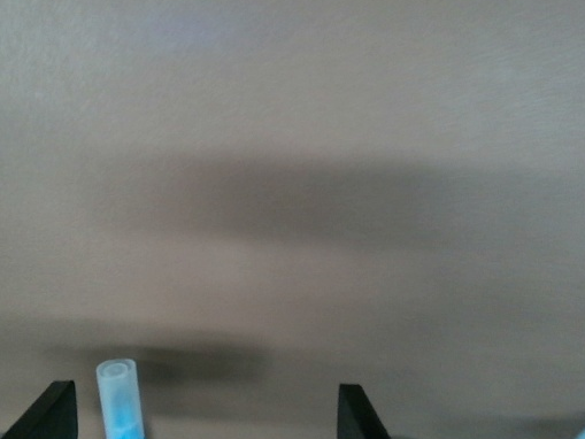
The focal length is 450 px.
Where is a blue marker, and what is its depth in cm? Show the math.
Pixel: (117, 374)
Edge pixels: (106, 436), (144, 431)
Apparent size = sqrt((144 - 106)**2 + (436 - 431)**2) = 38 px
Actual size ~ 1.5 cm
Depth = focal length * actual size / apparent size = 450 * 1.5 / 38 = 17.8 cm
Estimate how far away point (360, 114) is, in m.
0.163
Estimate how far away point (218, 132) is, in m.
0.163
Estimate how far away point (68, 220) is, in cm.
16.8
